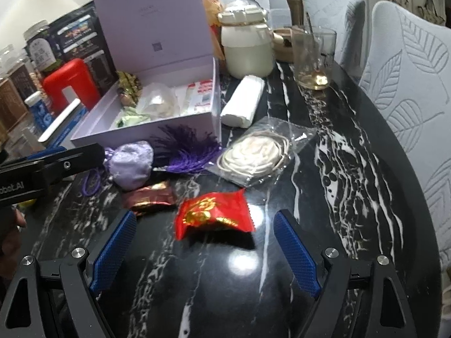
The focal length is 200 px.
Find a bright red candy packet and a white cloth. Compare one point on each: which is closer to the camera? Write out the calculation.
Bright red candy packet: at (213, 209), depth ≈ 15.8 cm
White cloth: at (238, 112), depth ≈ 26.8 cm
Compare the depths: 15.8 < 26.8
Closer to the camera: bright red candy packet
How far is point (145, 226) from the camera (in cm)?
19.6
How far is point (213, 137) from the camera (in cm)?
24.0
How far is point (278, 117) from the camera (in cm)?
27.6
